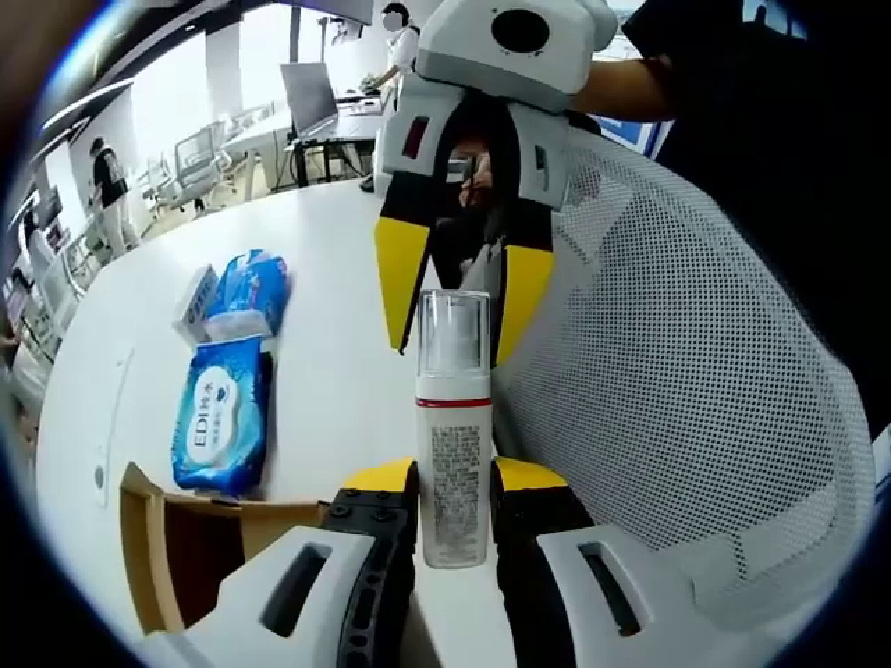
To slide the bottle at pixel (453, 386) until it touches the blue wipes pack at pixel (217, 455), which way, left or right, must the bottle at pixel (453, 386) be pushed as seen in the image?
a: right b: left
b
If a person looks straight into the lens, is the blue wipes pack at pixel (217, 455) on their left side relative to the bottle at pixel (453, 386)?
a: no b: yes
a
